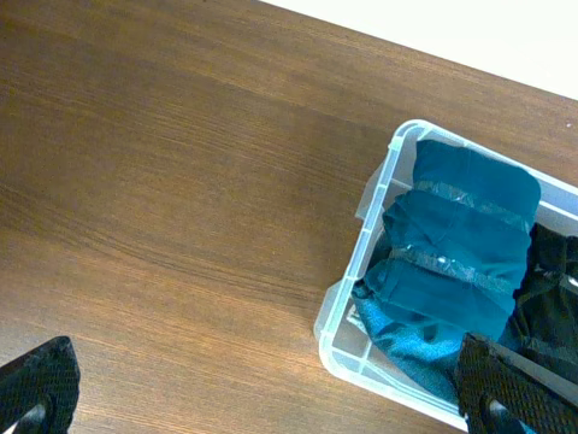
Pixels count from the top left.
The gap from the gripper tips to the container seen at column 373, row 206 is around 0.329 m.
